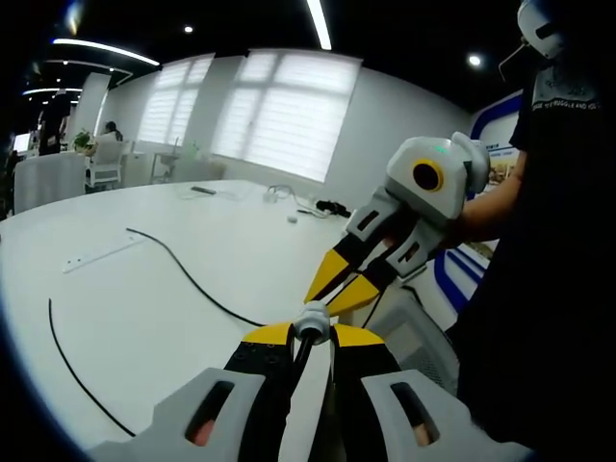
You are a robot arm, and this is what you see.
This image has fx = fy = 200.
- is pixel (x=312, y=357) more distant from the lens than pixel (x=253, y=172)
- nope
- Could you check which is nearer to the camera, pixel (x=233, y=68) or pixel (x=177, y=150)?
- pixel (x=233, y=68)
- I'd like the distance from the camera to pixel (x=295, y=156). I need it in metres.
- 2.41 m
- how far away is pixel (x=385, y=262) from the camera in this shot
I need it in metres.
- 0.16 m
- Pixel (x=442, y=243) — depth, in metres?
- 0.16 m
